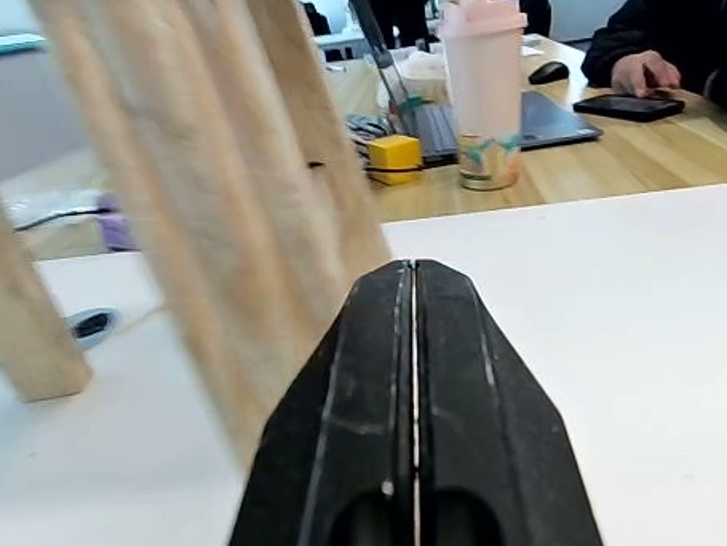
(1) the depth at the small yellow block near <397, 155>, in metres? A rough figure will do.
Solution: 0.57
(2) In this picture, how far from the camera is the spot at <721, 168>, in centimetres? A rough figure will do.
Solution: 46
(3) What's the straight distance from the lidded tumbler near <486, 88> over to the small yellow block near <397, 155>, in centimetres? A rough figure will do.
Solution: 15
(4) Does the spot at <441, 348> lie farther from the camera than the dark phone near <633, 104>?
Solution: no
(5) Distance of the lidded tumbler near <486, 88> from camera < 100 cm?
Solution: yes
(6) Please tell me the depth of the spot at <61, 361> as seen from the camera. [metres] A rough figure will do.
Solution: 0.30
